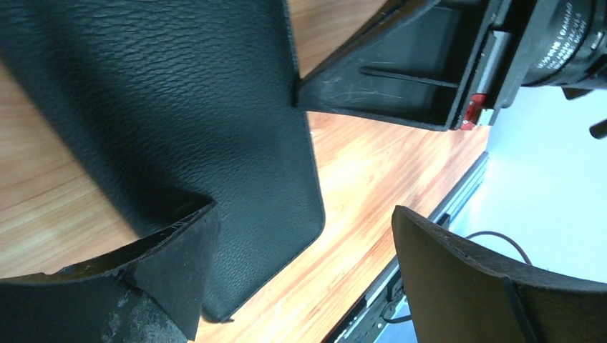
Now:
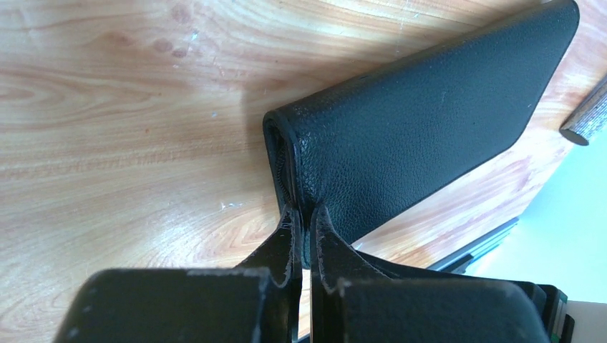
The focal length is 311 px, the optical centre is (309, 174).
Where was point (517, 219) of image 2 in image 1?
[486, 153]
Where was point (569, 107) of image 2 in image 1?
hidden
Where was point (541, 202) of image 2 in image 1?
[500, 130]
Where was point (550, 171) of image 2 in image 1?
hidden
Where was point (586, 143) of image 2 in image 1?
hidden
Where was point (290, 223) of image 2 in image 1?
on the gripper
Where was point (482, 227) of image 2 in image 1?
[440, 190]
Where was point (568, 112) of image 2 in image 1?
hidden
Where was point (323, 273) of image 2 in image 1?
on the gripper
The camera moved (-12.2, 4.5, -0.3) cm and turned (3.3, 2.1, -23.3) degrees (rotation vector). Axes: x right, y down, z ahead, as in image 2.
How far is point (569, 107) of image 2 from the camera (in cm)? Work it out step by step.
Same point in image 1: hidden, so can't triangulate
Estimated depth: about 39.2 cm
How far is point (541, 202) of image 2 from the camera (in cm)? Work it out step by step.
Same point in image 1: (500, 130)
Lens distortion: small
Corrected for the turn = (500, 130) rotated by (-3.3, -2.1, 23.3) degrees = (483, 223)
Shift in x = 483 - 541 = -58 px
Pixels from centre = 483 - 309 = 174 px
Depth = (focal length * move right - pixels from centre * move ahead) / shift = (311 * (-12.2) - 174 * (-0.3)) / (-58) = (-3794.2 - (-52.2)) / (-58) = -3742 / (-58) = 64.5 cm
